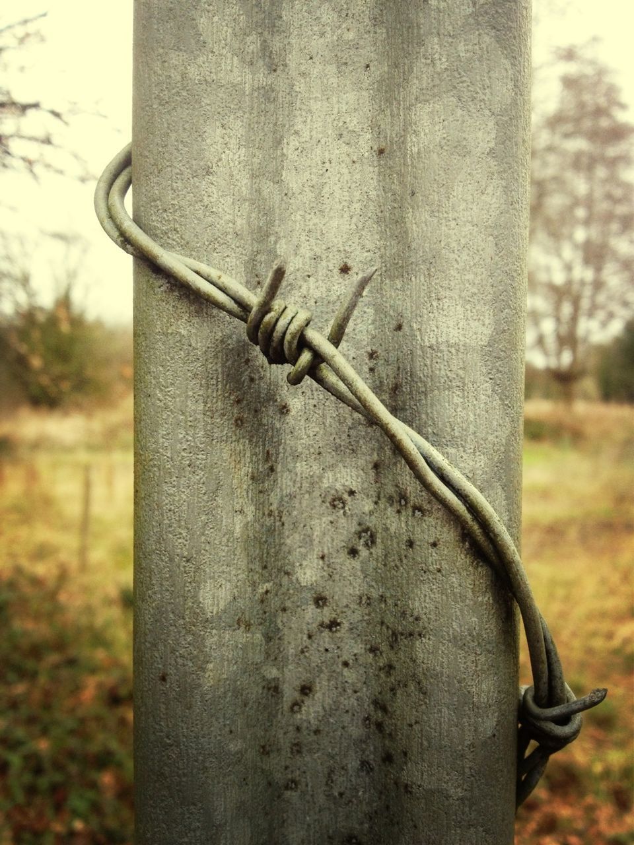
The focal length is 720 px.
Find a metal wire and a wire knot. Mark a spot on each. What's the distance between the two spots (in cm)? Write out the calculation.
Metal wire: at (419, 454), depth: about 13.9 cm
Wire knot: at (292, 325), depth: about 13.3 cm
Gap across the image: about 3.4 cm
Depth gap = 13.9 - 13.3 = 0.6 cm
Distance = sqrt(gap across the image^2 + depth gap^2) = sqrt(3.4^2 + 0.6^2) = 3.5 cm
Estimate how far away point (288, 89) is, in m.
0.158
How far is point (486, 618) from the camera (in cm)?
15.1
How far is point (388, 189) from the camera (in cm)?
15.8
